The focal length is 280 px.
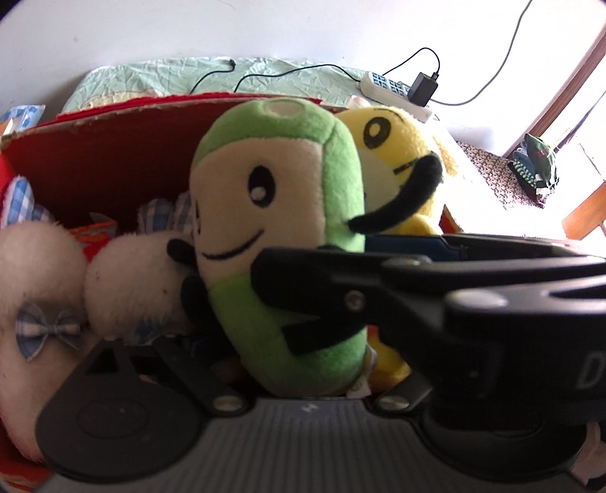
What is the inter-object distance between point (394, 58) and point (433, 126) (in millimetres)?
217

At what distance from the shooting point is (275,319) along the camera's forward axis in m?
0.088

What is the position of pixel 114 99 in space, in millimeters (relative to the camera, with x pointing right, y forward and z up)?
(-295, 297, 227)

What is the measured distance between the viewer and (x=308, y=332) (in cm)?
8.5

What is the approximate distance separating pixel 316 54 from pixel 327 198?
1.935 ft

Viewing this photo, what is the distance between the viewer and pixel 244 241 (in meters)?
0.090

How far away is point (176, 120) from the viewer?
14.7cm

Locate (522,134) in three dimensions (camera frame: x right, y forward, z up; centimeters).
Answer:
(104.2, 101.5, 58.1)

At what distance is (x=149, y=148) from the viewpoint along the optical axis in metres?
0.153

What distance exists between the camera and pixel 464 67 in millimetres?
622

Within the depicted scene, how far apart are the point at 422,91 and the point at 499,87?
1.945 feet

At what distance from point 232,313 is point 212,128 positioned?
7.0 cm

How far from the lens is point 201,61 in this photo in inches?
16.13

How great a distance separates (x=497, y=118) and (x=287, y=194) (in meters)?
1.215

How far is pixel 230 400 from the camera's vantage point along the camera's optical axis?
61 millimetres

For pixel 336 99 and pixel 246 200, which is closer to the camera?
pixel 246 200

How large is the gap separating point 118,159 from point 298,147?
0.139 m

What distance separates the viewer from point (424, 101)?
485 millimetres

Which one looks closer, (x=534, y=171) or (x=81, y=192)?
(x=81, y=192)

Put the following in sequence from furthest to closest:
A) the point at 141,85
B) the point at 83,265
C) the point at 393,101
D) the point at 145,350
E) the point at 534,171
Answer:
the point at 534,171
the point at 393,101
the point at 141,85
the point at 83,265
the point at 145,350

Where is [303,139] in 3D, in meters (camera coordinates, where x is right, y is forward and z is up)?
(-0.003, 0.090, 0.038)

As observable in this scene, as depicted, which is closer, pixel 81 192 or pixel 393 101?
pixel 81 192

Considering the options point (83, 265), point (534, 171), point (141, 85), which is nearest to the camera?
point (83, 265)
